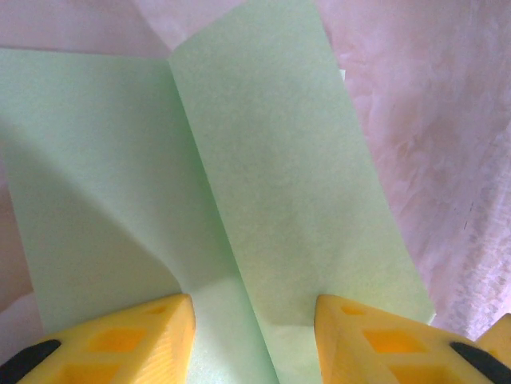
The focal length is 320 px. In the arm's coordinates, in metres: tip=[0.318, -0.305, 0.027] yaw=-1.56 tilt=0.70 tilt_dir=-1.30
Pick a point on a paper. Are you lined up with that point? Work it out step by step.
Paper: pixel (279, 160)
Going straight down, the gripper lands at: (252, 309)
Error right in the image ≈ 0.003 m
Error up in the image ≈ 0.046 m
Image right, in the arm's axes = (cos(yaw), sin(yaw)) = (cos(-1.56), sin(-1.56)) = (0.011, -1.000)
Image up, in the arm's axes = (-sin(yaw), cos(yaw)) = (1.000, 0.011)
Move = error right · image right + error up · image up = 0.003 · (0.011, -1.000) + 0.046 · (1.000, 0.011) = (0.046, -0.002) m
Target = tip + move = (0.318, -0.305) + (0.046, -0.002) = (0.364, -0.307) m
Distance to move = √(0.046² + (-0.002)²) = 0.046 m
Lined up (within 0.02 m)? 0.046 ≥ 0.02, so no
